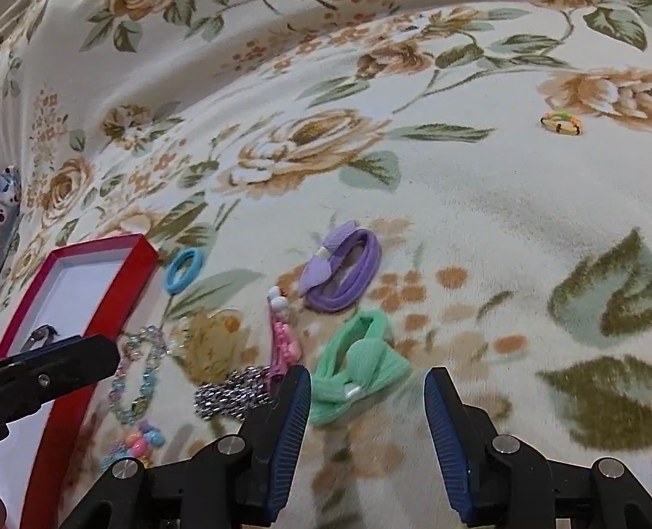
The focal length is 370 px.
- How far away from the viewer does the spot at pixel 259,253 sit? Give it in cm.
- 22.8 centimetres
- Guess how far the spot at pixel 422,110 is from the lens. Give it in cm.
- 25.7 centimetres
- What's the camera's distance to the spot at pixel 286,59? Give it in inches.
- 16.9 inches
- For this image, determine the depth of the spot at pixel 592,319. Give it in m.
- 0.115 metres
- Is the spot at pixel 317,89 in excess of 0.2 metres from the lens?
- Yes
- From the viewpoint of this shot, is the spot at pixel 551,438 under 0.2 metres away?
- Yes
